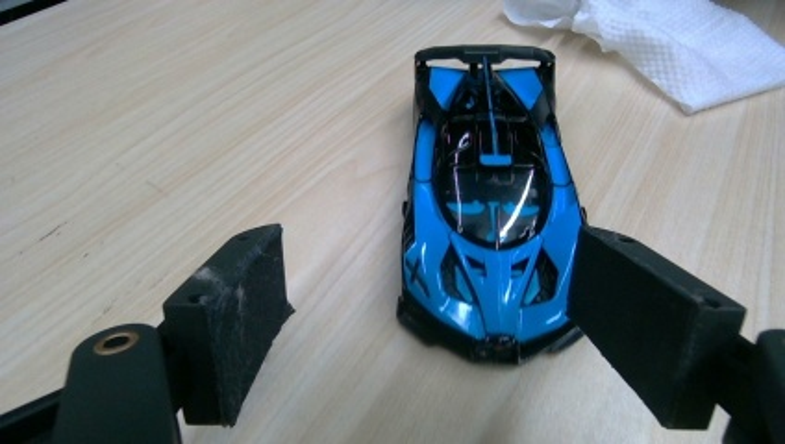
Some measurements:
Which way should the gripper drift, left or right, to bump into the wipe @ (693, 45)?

right

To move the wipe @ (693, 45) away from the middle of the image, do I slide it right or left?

right

